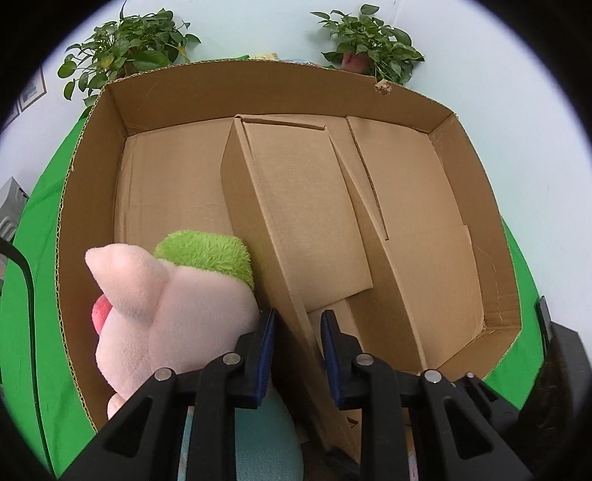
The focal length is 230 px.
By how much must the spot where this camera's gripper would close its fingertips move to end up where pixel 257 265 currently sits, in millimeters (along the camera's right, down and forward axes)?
(-23, -28, 4)

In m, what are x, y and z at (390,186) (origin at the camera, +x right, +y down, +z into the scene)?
(0.107, -0.077, 0.233)

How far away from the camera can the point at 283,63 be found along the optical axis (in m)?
0.15

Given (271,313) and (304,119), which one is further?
(304,119)

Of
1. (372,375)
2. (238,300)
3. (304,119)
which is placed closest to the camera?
(372,375)

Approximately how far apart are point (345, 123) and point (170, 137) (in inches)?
7.77

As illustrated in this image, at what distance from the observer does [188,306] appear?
9.7 centimetres

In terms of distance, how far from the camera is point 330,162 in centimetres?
15.3

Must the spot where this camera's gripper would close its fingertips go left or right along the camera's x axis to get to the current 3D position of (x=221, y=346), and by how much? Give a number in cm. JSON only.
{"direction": "left", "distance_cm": 3.6}

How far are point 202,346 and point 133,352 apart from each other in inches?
1.34

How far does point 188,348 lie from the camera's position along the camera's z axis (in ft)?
0.29

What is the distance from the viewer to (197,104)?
168 mm

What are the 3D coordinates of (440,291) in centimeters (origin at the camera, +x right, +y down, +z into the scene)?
(16.5, 4.1, 22.0)

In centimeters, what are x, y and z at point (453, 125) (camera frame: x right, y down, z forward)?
(23.1, -18.9, 23.2)

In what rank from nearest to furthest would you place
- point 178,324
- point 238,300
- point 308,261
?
1. point 178,324
2. point 238,300
3. point 308,261

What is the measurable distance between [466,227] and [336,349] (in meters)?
0.29

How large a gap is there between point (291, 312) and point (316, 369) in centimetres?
3.2

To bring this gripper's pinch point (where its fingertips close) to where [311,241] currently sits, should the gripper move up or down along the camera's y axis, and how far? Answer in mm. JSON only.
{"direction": "up", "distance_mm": 44}

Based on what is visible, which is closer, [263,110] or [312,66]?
[312,66]

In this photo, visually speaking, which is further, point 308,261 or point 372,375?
point 308,261

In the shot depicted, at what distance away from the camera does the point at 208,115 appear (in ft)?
0.61

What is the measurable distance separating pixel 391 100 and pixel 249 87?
0.556 ft

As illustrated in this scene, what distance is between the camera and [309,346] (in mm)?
103

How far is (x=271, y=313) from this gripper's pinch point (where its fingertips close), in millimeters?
18

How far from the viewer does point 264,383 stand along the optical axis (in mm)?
75

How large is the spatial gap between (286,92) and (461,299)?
31.3 centimetres

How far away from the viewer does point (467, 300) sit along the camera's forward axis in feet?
0.76
